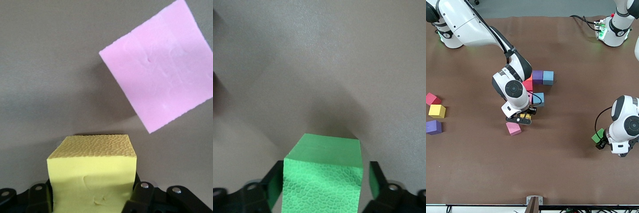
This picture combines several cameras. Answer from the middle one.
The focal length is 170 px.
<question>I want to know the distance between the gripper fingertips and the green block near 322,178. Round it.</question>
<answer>Distance is 4 centimeters.</answer>
